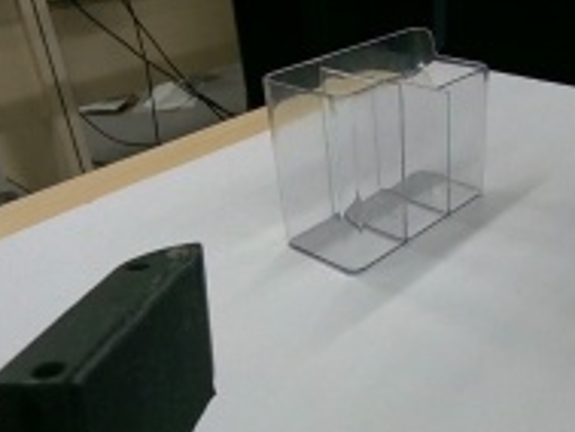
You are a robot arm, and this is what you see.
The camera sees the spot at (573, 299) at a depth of 320 millimeters.
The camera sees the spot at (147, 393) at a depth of 83 millimeters.
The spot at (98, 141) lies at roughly 2027 millimeters from the camera.
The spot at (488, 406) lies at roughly 266 millimeters from the camera.
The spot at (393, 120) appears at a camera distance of 343 millimeters.
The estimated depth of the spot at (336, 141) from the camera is 333 millimeters.
